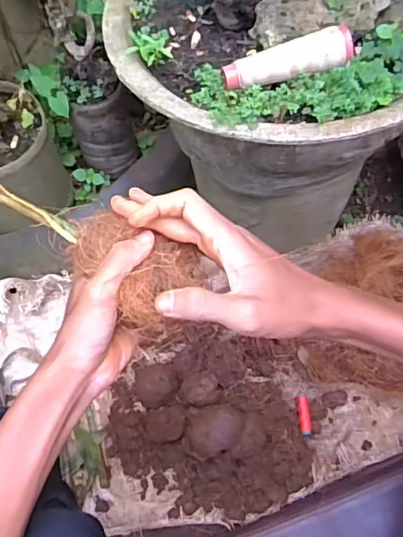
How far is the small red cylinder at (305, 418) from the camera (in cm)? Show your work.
Opposite edges: (301, 395), (308, 437)
Actual size: about 6.3 cm
Apparent size = sqrt((308 - 301)^2 + (437 - 395)^2) = 43 px
Focal length: about 500 px
Depth = focal length * actual size / apparent size = 500 * 6.3 / 43 = 73.3 cm
